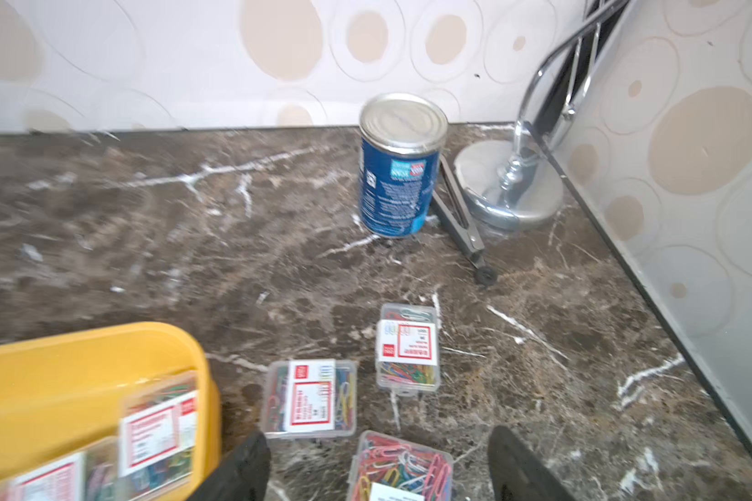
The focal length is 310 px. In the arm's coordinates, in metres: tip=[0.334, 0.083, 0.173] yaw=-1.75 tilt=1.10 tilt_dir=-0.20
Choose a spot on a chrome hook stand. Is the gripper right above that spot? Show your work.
Chrome hook stand: at (496, 166)
Spot straight below the gripper: (369, 485)
Error right in the picture ~ 0.157 m
Error up in the picture ~ 0.334 m
Picture right, in the arm's axes = (cos(yaw), sin(yaw)) = (cos(-1.75), sin(-1.75)) = (-0.178, -0.984)
Picture up, in the arm's axes = (-sin(yaw), cos(yaw)) = (0.984, -0.178)
Move = error right * picture right + error up * picture up = 0.157 * (-0.178, -0.984) + 0.334 * (0.984, -0.178) = (0.301, -0.214) m
Target = tip + move = (0.334, 0.083) + (0.301, -0.214) = (0.635, -0.131) m
Distance to move = sqrt(0.301**2 + (-0.214)**2) = 0.369 m
Lined up (within 0.02 m)? 0.369 >= 0.02, so no
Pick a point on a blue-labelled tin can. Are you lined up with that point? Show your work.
Blue-labelled tin can: at (402, 124)
Spot straight below the gripper: (369, 485)
Error right in the picture ~ 0.020 m
Error up in the picture ~ 0.257 m
Picture right, in the arm's axes = (cos(yaw), sin(yaw)) = (cos(-1.75), sin(-1.75)) = (-0.178, -0.984)
Picture up, in the arm's axes = (-sin(yaw), cos(yaw)) = (0.984, -0.178)
Move = error right * picture right + error up * picture up = 0.020 * (-0.178, -0.984) + 0.257 * (0.984, -0.178) = (0.249, -0.065) m
Target = tip + move = (0.334, 0.083) + (0.249, -0.065) = (0.583, 0.018) m
Distance to move = sqrt(0.249**2 + (-0.065)**2) = 0.257 m
Lined up (within 0.02 m)? 0.257 >= 0.02, so no
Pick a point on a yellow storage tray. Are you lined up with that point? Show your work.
Yellow storage tray: at (34, 396)
Spot straight below the gripper: (369, 485)
Error right in the picture ~ -0.255 m
Error up in the picture ~ 0.048 m
Picture right, in the arm's axes = (cos(yaw), sin(yaw)) = (cos(-1.75), sin(-1.75)) = (-0.178, -0.984)
Picture up, in the arm's axes = (-sin(yaw), cos(yaw)) = (0.984, -0.178)
Move = error right * picture right + error up * picture up = -0.255 * (-0.178, -0.984) + 0.048 * (0.984, -0.178) = (0.093, 0.242) m
Target = tip + move = (0.334, 0.083) + (0.093, 0.242) = (0.427, 0.325) m
Distance to move = sqrt(0.093**2 + 0.242**2) = 0.259 m
Lined up (within 0.02 m)? 0.259 >= 0.02, so no
